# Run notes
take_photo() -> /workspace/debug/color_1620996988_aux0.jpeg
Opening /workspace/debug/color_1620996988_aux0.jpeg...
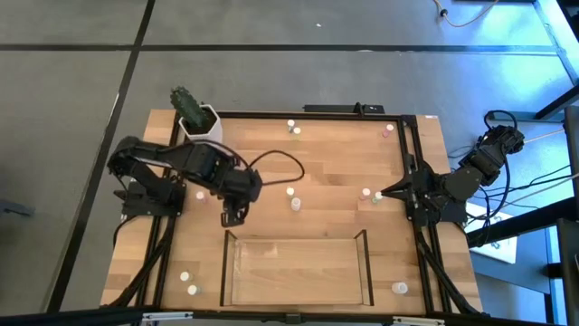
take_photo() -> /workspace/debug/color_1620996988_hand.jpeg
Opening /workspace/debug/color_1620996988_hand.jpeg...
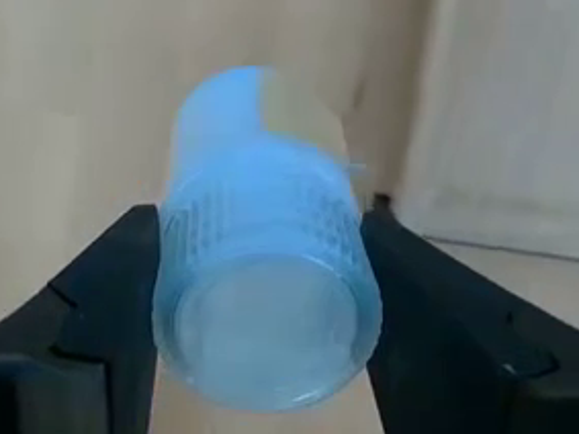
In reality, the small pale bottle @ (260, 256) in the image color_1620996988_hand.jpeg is 28 millimeters wide.
